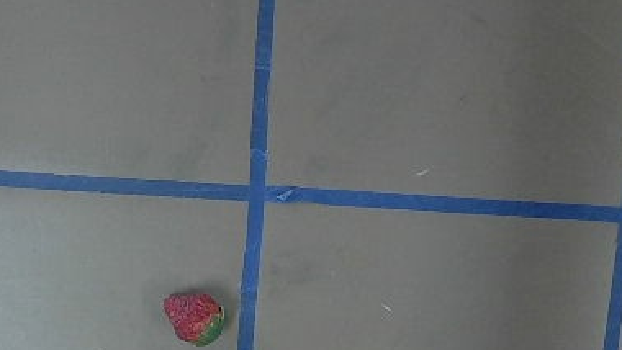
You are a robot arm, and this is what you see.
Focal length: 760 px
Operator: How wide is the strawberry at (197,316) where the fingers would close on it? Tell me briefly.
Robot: It's about 3.1 centimeters across.
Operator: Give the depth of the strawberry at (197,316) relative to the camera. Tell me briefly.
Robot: About 45.3 centimeters.
